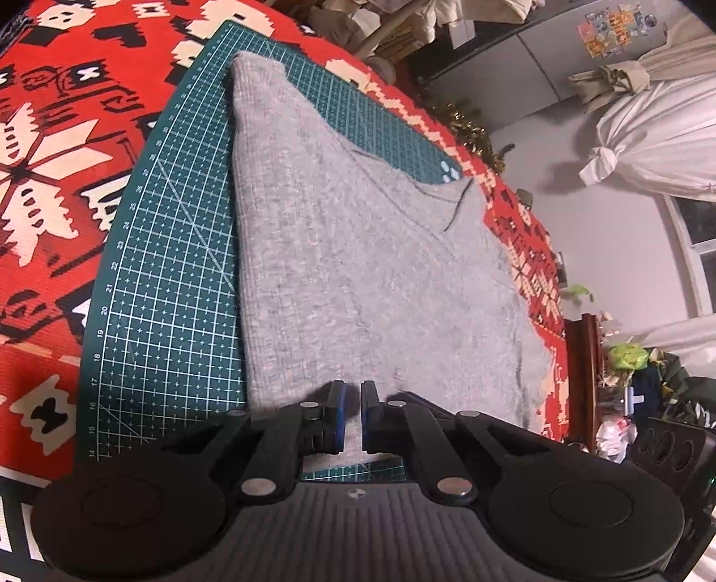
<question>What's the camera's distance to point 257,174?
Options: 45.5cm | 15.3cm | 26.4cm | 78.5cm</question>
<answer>15.3cm</answer>
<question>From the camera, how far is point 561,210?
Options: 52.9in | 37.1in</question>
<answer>52.9in</answer>
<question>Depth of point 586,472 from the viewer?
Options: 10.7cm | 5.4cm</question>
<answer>5.4cm</answer>
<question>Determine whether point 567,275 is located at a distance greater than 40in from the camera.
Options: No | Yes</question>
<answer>Yes</answer>
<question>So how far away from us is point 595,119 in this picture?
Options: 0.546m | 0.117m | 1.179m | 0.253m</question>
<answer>1.179m</answer>
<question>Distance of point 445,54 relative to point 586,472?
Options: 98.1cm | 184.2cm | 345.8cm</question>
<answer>184.2cm</answer>
